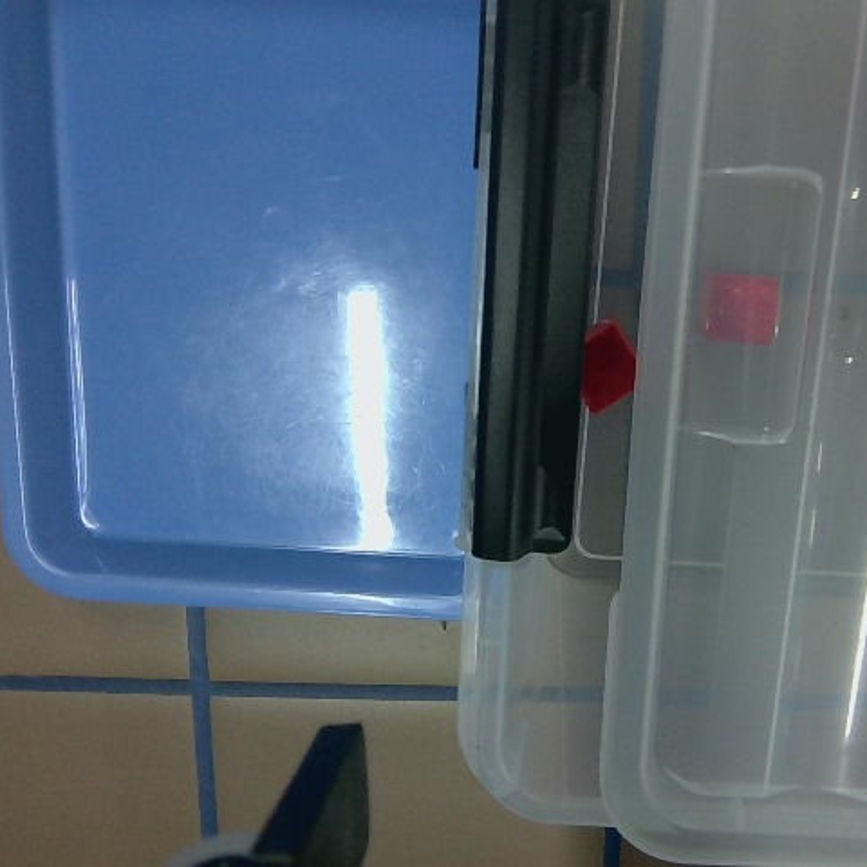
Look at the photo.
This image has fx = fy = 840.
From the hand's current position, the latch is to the left.
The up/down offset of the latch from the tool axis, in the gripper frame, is 9.6 cm up.
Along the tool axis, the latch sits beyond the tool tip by 9.9 cm.
